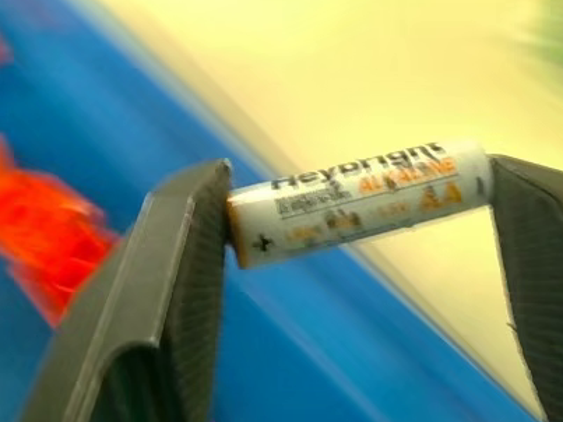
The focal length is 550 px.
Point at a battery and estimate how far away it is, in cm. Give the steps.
Position in the image: (284, 218)
Edges: (233, 232), (489, 164)
Size in pixels = sqrt((489 - 233)^2 + (232 - 164)^2) = 265 px
True size ≈ 4.7 cm
Depth = focal length * true size / size in pixels = 550 * 4.7 / 265 = 9.8 cm
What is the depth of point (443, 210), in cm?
9.7
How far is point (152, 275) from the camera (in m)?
0.065
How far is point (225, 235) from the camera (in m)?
0.095
